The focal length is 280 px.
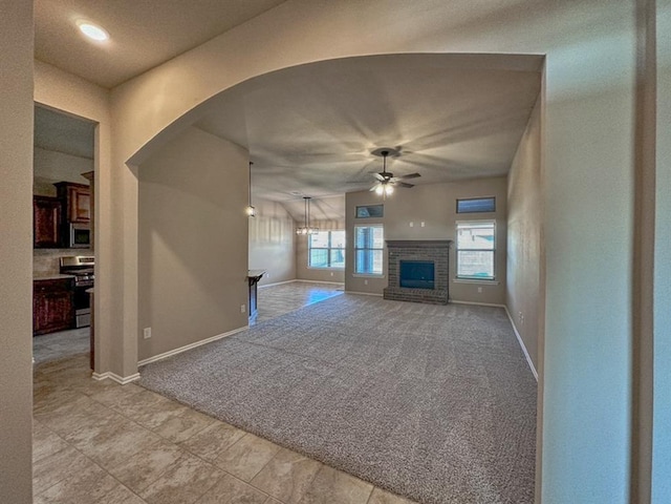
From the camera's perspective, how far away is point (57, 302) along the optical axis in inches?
179

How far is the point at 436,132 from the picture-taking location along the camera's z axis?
3969mm

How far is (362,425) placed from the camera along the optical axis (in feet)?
7.27

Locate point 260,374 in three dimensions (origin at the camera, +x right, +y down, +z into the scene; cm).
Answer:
(-81, 133, 306)

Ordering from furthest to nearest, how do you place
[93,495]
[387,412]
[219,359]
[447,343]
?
[447,343]
[219,359]
[387,412]
[93,495]

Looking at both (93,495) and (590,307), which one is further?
(93,495)

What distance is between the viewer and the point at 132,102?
109 inches

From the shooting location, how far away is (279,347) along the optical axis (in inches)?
153

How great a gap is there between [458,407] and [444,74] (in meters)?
2.98

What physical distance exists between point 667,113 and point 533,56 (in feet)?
1.92

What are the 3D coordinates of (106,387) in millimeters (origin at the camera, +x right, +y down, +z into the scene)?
(-2279, 1350, 2807)

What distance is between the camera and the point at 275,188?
26.4ft

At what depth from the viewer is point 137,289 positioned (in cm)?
310

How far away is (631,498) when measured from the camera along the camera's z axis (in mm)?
1244

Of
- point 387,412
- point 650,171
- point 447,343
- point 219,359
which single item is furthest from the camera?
point 447,343

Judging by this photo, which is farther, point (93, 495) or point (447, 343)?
point (447, 343)

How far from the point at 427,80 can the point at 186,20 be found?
2.05 m

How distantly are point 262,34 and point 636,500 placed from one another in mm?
3278

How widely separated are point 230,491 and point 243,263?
3394 mm

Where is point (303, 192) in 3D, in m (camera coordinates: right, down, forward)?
(-0.98, -1.81, 8.61)

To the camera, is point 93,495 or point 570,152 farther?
point 93,495

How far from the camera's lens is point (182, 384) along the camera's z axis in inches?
112

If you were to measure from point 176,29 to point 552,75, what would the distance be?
2545mm
